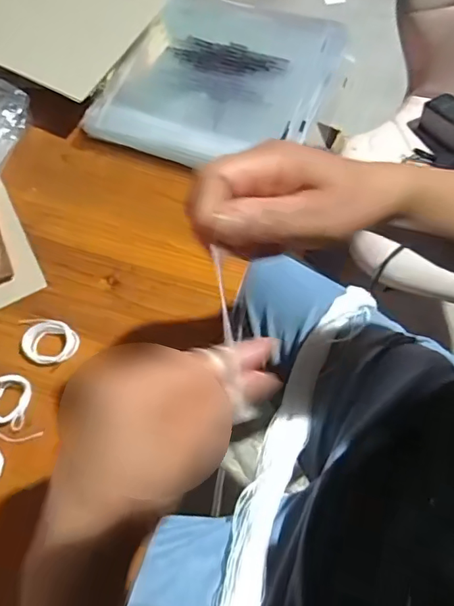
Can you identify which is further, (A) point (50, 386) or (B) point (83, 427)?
(A) point (50, 386)

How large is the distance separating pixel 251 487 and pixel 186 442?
1.057ft

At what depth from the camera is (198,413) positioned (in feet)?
0.791

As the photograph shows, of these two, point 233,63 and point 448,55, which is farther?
point 448,55

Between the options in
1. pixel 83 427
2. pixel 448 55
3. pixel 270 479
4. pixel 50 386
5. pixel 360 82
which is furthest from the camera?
pixel 360 82

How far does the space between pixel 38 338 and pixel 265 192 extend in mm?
261

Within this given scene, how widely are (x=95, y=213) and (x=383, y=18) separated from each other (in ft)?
5.283

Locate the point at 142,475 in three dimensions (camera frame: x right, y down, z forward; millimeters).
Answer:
(-37, 73, 224)

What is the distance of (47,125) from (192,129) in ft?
0.528

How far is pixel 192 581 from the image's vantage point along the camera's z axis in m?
0.464

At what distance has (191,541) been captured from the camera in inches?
19.38

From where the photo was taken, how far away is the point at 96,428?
23.1cm

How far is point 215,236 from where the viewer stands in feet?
0.801

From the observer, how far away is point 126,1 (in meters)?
0.561

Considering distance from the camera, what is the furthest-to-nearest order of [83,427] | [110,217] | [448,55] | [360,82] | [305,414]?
[360,82]
[448,55]
[305,414]
[110,217]
[83,427]

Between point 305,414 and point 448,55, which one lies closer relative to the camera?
point 305,414

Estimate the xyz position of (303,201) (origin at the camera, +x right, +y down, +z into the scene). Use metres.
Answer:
(0.038, -0.051, 0.255)

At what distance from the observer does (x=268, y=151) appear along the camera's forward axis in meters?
0.254

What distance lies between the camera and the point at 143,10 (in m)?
0.561

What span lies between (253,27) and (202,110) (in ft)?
0.415

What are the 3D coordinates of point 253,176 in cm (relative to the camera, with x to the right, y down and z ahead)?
(1.3, -6.2, 24.8)

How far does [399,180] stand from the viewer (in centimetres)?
30.1

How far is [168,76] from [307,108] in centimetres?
15.0
